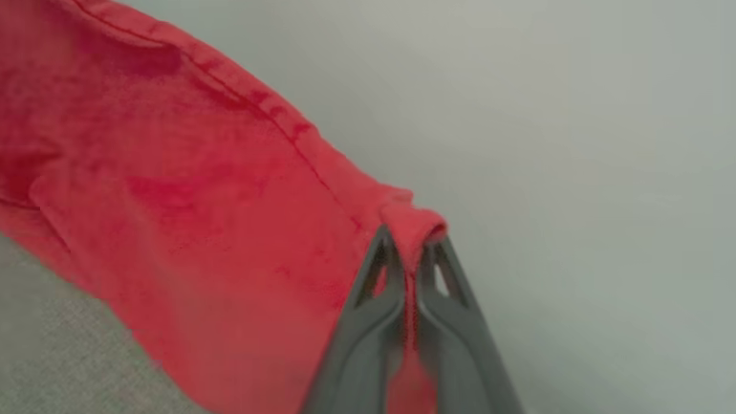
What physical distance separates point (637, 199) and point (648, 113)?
64mm

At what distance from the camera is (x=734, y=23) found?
8.89 inches

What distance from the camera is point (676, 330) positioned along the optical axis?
34.7 cm

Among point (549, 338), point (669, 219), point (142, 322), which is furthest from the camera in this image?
point (549, 338)

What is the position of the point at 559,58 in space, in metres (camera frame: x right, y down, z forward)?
(0.122, -0.095, 0.290)

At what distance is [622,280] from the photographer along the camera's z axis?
1.155ft

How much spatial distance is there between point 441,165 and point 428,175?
0.019 meters

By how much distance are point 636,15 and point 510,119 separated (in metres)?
0.105

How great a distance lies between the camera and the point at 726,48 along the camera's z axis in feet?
0.765

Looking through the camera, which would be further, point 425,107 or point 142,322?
point 425,107

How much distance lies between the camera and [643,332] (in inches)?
14.42

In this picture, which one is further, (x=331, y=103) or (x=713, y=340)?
(x=331, y=103)

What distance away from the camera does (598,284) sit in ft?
1.202

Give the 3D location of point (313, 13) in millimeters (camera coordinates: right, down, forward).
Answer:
(-45, -160, 391)

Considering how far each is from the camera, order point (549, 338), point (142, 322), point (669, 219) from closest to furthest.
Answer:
1. point (142, 322)
2. point (669, 219)
3. point (549, 338)

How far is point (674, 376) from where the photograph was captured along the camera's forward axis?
0.371m

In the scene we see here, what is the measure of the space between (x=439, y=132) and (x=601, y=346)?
9.28 inches

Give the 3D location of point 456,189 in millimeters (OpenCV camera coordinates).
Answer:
(76, -16, 402)

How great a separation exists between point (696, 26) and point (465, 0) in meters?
0.137

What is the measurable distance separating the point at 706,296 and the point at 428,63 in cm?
26.5

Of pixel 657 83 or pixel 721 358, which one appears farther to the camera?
pixel 721 358

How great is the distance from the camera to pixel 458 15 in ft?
1.036

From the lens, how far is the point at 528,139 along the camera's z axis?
0.335 metres
